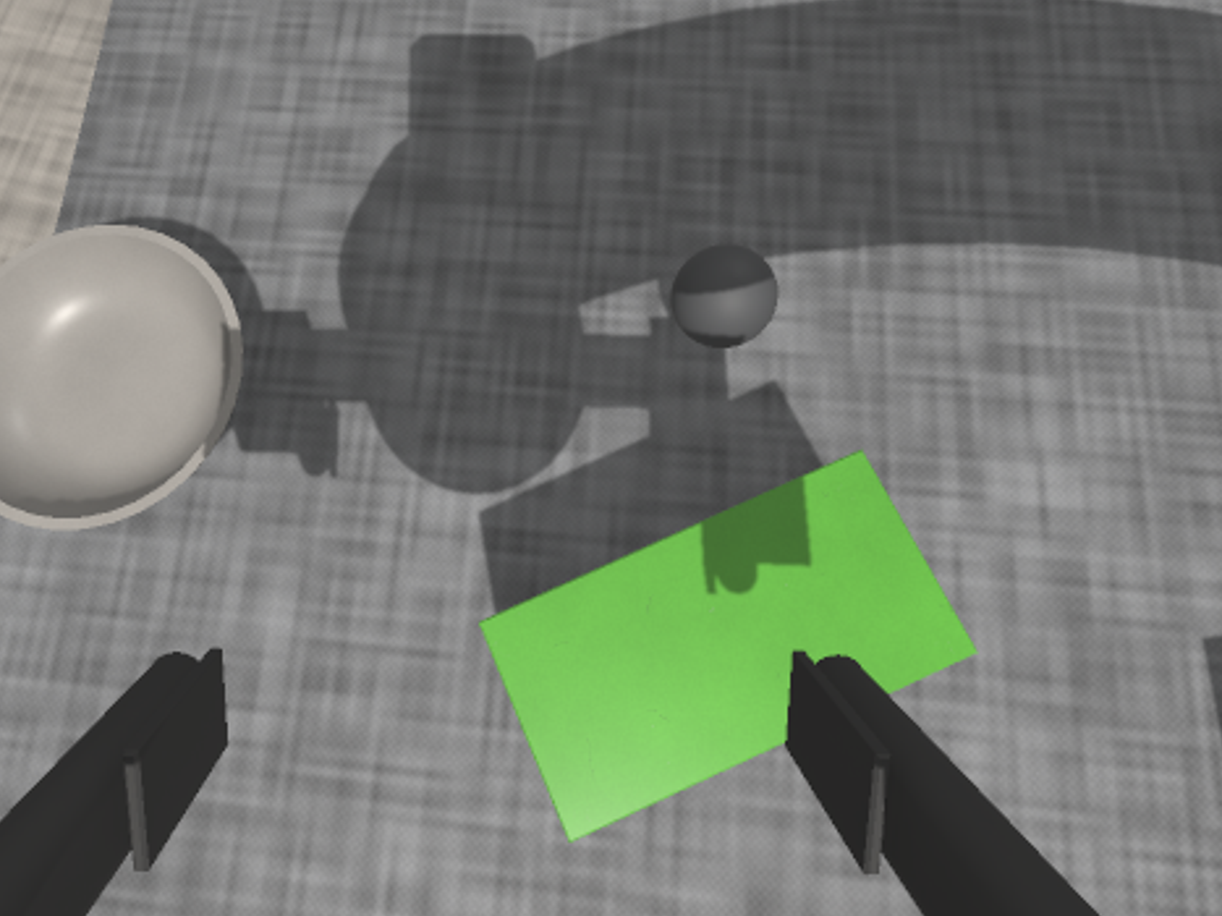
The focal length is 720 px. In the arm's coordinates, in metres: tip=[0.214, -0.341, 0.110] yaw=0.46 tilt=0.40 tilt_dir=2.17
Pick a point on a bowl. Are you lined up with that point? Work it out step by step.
Bowl: at (87, 378)
Spot straight below the gripper: (518, 667)
Gap right in the image ≈ -0.129 m
Gap up in the image ≈ 0.076 m
Image right, in the arm's axes = (cos(yaw), sin(yaw)) = (cos(0.46), sin(0.46)) = (0.896, 0.444)
Image up, in the arm's axes = (-sin(yaw), cos(yaw)) = (-0.444, 0.896)
Move = gap right × image right + gap up × image up = -0.129 × (0.896, 0.444) + 0.076 × (-0.444, 0.896) = (-0.149, 0.011) m
Goal = tip + move = (0.214, -0.341) + (-0.149, 0.011) = (0.065, -0.330) m
Distance to move = √((-0.149)² + 0.011²) = 0.149 m
Lined up (within 0.02 m)? 0.149 ≥ 0.02, so no
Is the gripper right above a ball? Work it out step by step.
Ball: at (723, 297)
Spot straight below the gripper: (518, 667)
Gap right in the image ≈ 0.051 m
Gap up in the image ≈ 0.087 m
Image right, in the arm's axes = (cos(yaw), sin(yaw)) = (cos(0.46), sin(0.46)) = (0.896, 0.444)
Image up, in the arm's axes = (-sin(yaw), cos(yaw)) = (-0.444, 0.896)
Move = gap right × image right + gap up × image up = 0.051 × (0.896, 0.444) + 0.087 × (-0.444, 0.896) = (0.007, 0.101) m
Goal = tip + move = (0.214, -0.341) + (0.007, 0.101) = (0.221, -0.240) m
Distance to move = √(0.007² + 0.101²) = 0.101 m
Lined up (within 0.02 m)? 0.101 ≥ 0.02, so no
